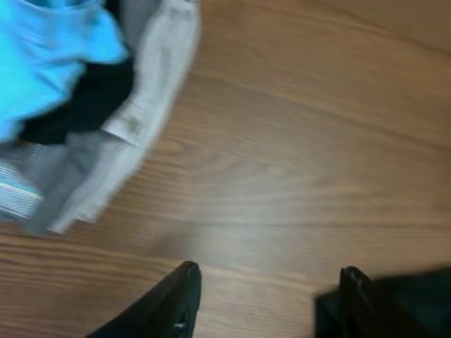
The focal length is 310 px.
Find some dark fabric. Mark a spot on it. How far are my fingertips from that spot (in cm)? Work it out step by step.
Where the fingertips would meet: at (268, 277), depth ≈ 9.5 cm
Dark fabric: at (104, 85), depth ≈ 23.5 cm
Forward = object depth - fingertip depth = 23.5 - 9.5 = 14.0 cm
Right of the fingertips ≈ -12.8 cm
Down from the fingertips ≈ -9.9 cm
Distance = √(forward² + right² + down²) = √(14.0² + (-12.8)² + (-9.9)²) = 21.4 cm
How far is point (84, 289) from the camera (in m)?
0.283
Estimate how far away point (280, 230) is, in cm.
35.3
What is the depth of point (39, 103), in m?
0.190
